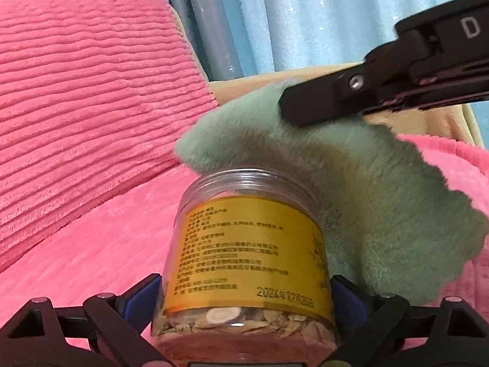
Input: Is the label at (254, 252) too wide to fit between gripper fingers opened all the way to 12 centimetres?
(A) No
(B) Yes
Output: (A)
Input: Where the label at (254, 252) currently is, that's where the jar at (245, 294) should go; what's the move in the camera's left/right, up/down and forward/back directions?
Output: 0.3 centimetres right, then 1.2 centimetres up, then 1.0 centimetres forward
